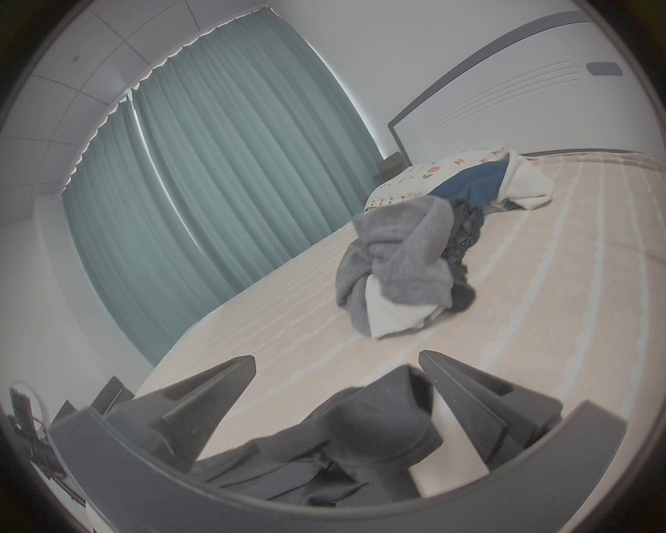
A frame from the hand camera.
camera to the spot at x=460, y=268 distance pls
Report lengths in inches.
8.7 in

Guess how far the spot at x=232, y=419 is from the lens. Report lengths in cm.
20.8 cm

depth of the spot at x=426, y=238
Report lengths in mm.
196 mm

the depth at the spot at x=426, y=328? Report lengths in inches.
7.9 in

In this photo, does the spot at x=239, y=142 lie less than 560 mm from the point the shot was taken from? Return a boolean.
False

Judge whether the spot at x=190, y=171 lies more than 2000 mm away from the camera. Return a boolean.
False

